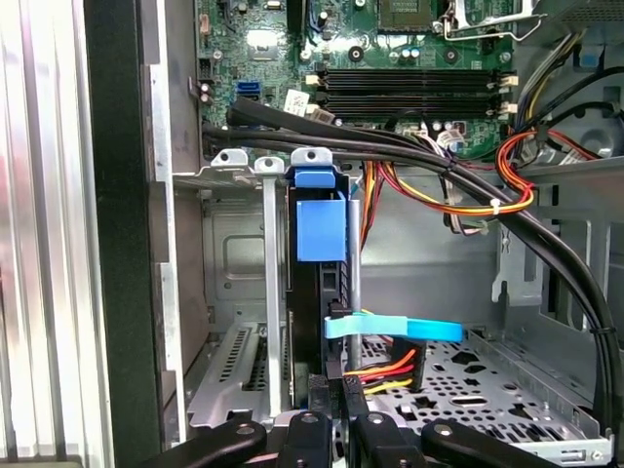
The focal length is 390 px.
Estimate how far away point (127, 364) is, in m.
0.148
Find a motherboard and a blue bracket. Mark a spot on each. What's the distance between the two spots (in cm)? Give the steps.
Motherboard: pixel (371, 63), depth ≈ 29.6 cm
Blue bracket: pixel (416, 329), depth ≈ 16.1 cm
Difference in the image plane ≈ 17.2 cm
Depth difference = 29.6 - 16.1 = 13.5 cm
Total distance = √(difference in the image plane² + depth difference²) = √(17.2² + 13.5²) = 21.9 cm
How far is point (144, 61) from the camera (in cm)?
14.4
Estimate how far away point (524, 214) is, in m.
0.228
